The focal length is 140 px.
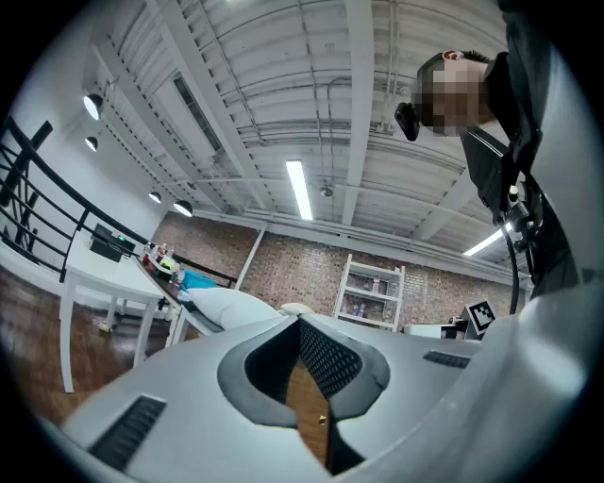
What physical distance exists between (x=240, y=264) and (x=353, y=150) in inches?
132.25

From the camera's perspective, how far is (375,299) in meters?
2.56

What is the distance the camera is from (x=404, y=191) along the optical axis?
2.01 m

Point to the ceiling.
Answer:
[310, 95]

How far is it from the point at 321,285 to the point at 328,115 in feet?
9.56

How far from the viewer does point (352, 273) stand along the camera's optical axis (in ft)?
9.47

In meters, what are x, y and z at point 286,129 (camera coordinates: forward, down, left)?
(1.718, -1.560, 0.231)

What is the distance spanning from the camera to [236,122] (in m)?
1.72

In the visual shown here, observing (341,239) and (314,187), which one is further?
(341,239)

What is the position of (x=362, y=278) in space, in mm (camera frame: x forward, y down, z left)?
(2807, 823, -1261)

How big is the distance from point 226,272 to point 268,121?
132.85 inches

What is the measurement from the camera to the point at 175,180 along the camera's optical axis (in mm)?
3713

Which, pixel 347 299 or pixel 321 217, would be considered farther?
pixel 321 217

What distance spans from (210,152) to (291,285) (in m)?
3.01

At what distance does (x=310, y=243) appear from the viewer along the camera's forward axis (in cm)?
336.0

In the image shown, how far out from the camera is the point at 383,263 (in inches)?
114.11

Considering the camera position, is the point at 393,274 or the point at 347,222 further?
the point at 347,222

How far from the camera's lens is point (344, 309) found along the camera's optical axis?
2.31 meters
